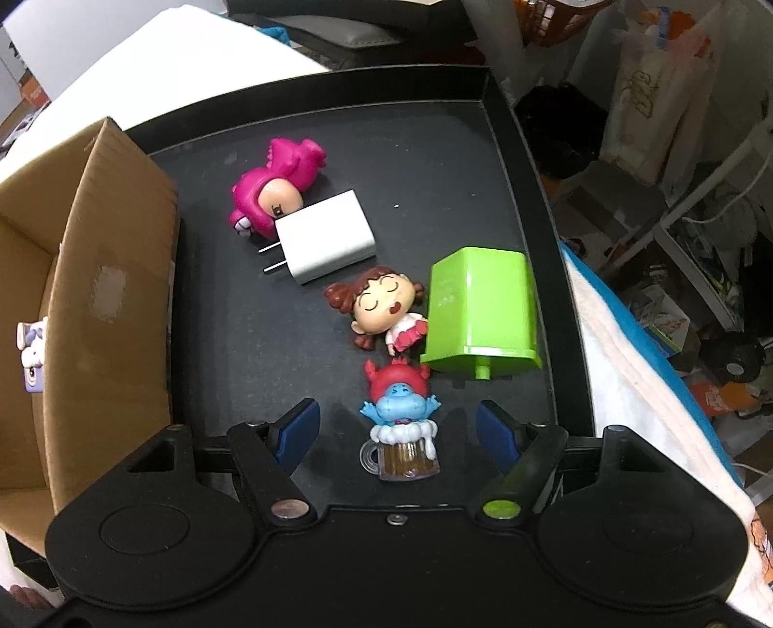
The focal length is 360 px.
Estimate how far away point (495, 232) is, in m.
0.201
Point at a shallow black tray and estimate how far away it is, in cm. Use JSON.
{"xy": [430, 151], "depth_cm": 21.5}
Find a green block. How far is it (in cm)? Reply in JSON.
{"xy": [481, 319], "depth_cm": 14.2}
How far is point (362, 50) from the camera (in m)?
0.307
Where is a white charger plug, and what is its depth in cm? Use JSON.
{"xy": [326, 236], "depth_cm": 17.7}
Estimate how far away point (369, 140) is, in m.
0.216
